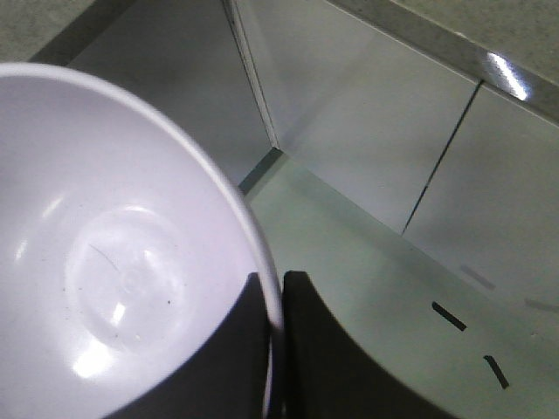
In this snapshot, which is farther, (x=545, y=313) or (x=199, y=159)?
(x=545, y=313)

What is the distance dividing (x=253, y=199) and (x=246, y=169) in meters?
0.150

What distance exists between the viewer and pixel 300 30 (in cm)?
61.8

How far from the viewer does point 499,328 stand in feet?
3.475

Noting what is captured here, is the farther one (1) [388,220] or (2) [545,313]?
(1) [388,220]

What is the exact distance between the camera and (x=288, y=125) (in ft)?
3.142

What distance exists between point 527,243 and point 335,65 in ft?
1.262

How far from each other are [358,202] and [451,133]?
1.576 ft

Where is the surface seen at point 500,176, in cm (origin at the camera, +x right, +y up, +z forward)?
(28.5, 2.5, 55.9)

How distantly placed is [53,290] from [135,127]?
7.7cm

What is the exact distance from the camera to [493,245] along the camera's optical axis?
0.726 m

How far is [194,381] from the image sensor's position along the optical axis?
67mm

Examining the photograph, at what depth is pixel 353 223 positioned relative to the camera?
120.9 cm

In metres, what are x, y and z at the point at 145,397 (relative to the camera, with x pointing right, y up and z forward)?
(-0.019, -0.029, 0.063)

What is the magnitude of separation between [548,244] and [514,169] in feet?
0.517

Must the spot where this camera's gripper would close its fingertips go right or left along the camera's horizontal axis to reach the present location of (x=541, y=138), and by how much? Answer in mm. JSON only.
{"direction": "right", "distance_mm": 272}

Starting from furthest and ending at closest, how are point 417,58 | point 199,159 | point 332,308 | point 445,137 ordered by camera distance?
point 332,308, point 445,137, point 417,58, point 199,159

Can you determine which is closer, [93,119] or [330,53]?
[93,119]

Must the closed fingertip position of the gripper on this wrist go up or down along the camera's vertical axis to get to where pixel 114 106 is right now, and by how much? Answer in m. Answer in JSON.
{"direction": "up", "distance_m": 0.056}

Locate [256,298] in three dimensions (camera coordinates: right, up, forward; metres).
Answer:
(-0.005, -0.023, 0.099)

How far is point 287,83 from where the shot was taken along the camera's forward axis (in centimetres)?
78.9

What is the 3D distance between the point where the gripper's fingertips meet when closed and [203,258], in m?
0.041

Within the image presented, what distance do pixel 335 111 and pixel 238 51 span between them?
21.8 centimetres

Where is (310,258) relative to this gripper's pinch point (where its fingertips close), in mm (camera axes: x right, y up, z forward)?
(90, -143, 1074)

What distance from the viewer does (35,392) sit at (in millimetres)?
151

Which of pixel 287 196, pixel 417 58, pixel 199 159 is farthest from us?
pixel 287 196

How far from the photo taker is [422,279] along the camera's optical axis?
3.699 feet
